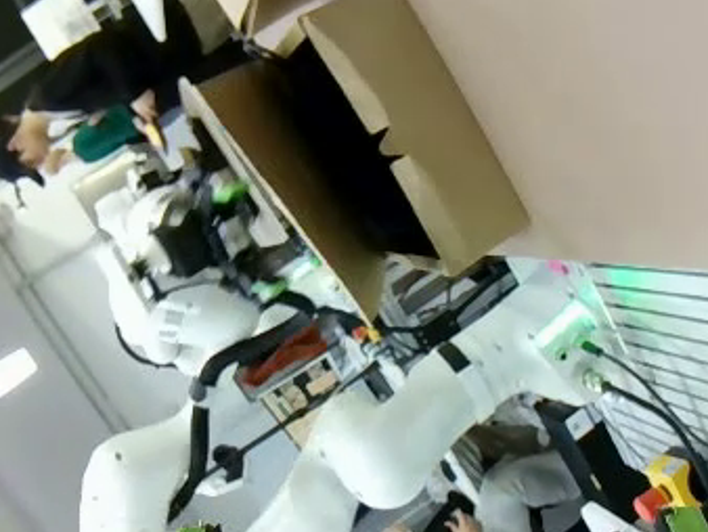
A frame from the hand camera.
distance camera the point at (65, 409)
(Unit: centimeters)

roughly 491.7 cm

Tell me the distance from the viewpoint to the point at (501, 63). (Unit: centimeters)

roughly 51.6 cm

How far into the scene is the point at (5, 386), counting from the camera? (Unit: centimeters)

roughly 418.9 cm

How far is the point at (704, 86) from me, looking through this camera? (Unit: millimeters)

roughly 338 mm

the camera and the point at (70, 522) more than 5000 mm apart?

nope

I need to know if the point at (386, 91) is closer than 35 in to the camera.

yep

